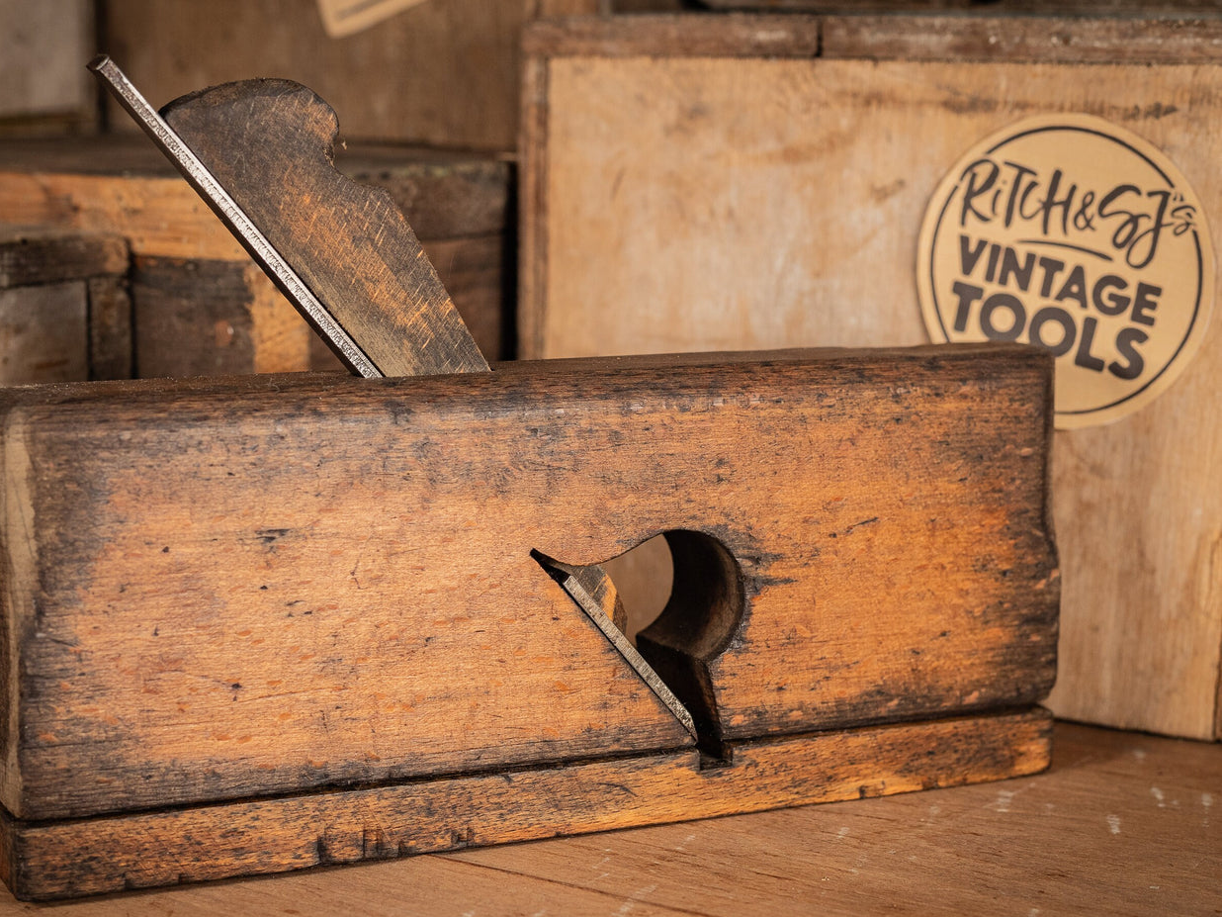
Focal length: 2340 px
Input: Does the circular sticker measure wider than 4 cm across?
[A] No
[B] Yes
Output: B
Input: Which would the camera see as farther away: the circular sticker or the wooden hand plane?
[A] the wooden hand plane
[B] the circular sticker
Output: B
